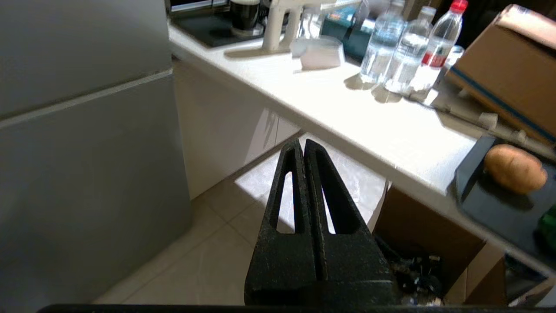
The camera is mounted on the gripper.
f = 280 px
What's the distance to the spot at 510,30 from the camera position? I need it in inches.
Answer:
I'd estimate 23.3in.
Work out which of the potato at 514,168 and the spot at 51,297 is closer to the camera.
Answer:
That's the potato at 514,168.
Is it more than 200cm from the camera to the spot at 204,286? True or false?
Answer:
false
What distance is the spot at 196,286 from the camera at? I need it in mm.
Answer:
Maybe 1094mm.
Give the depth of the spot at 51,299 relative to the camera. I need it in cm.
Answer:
The camera is 83.7cm from the spot at 51,299.
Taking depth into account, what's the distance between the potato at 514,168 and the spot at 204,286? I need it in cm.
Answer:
I get 105.4cm.
